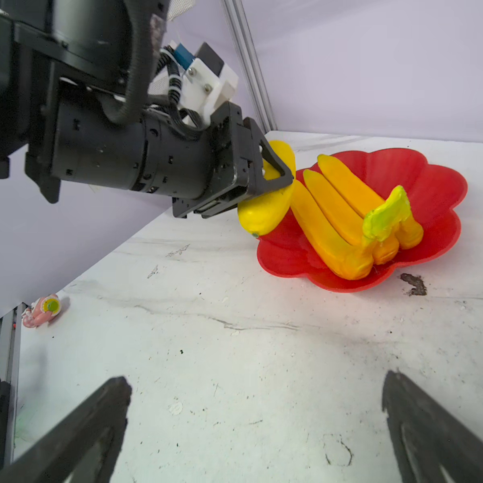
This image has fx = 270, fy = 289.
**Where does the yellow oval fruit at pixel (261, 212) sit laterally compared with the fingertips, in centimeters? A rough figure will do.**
Right by 1cm

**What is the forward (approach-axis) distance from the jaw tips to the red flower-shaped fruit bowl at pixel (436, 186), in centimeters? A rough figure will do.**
Approx. 24cm

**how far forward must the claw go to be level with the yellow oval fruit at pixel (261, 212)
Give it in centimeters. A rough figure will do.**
Approx. 18cm

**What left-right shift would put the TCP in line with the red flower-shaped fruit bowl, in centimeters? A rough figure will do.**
Right by 22cm

